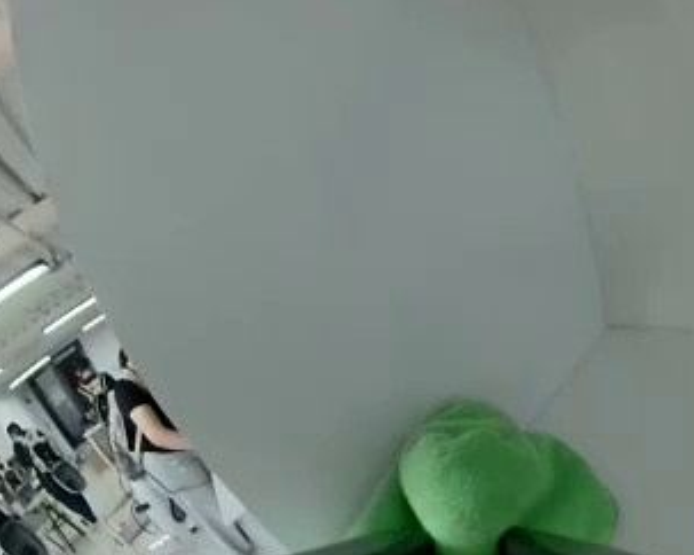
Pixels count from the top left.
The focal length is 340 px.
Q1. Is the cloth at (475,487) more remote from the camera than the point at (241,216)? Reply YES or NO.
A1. NO

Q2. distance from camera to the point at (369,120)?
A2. 129 mm

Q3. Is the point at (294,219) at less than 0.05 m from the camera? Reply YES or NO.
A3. NO

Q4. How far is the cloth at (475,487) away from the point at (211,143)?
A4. 128 mm

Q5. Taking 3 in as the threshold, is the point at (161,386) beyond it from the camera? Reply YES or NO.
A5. YES

